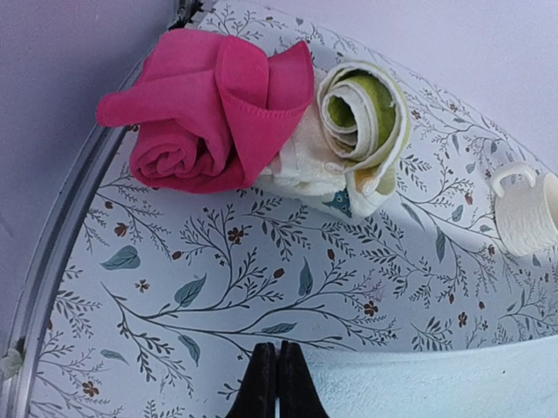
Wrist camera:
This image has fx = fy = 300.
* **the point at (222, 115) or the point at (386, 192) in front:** the point at (222, 115)
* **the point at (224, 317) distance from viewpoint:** 0.22 m
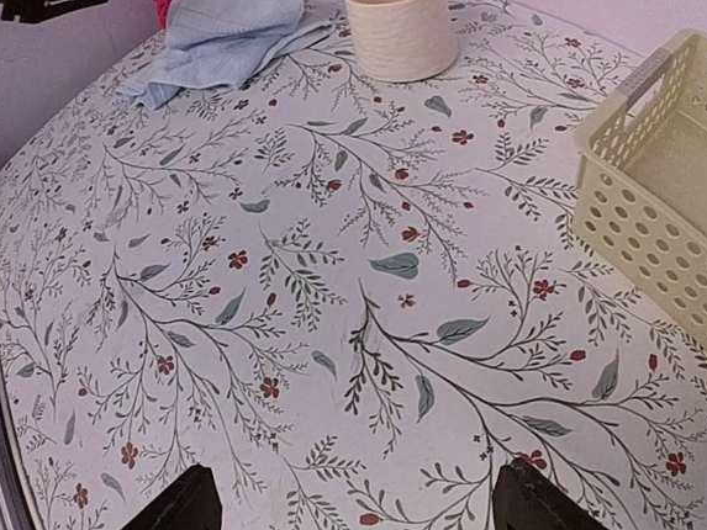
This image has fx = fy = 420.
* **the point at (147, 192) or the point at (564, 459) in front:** the point at (564, 459)
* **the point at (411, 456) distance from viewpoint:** 0.22 m
